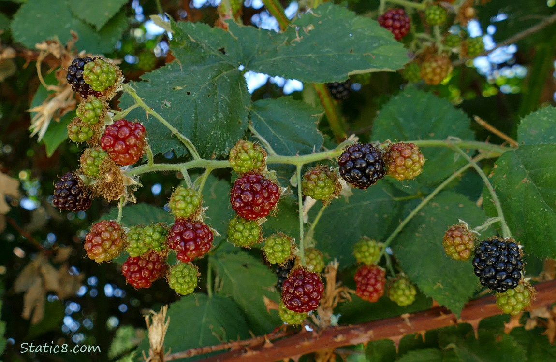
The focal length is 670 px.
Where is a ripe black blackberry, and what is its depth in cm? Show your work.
Location: (498, 263)
Edge pixels: (489, 239), (507, 289)
Span in the image = sqrt((507 - 489)^2 + (289 - 239)^2) = 53 px
Physical span: about 1.9 cm
Depth = focal length * physical span / span in the image = 670 * 1.9 / 53 = 24.0 cm
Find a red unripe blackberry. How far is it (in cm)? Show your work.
Location: (254, 196)
Edge pixels: (229, 200), (279, 191)
Span in the image = sqrt((279 - 229)^2 + (200 - 191)^2) = 51 px
Physical span: about 1.7 cm
Depth = focal length * physical span / span in the image = 670 * 1.7 / 51 = 22.3 cm
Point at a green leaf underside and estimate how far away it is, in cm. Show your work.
Location: (432, 251)
Edge pixels: (436, 196), (442, 305)
Span in the image = sqrt((442 - 436)^2 + (305 - 196)^2) = 109 px
Physical span: about 4.9 cm
Depth = focal length * physical span / span in the image = 670 * 4.9 / 109 = 30.1 cm
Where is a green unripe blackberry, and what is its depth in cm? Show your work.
Location: (247, 157)
Edge pixels: (229, 154), (265, 161)
Span in the image = sqrt((265 - 229)^2 + (161 - 154)^2) = 37 px
Physical span: about 1.3 cm
Depth = focal length * physical span / span in the image = 670 * 1.3 / 37 = 23.5 cm
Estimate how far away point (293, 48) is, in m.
0.294
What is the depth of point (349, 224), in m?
0.318
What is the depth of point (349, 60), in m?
0.285
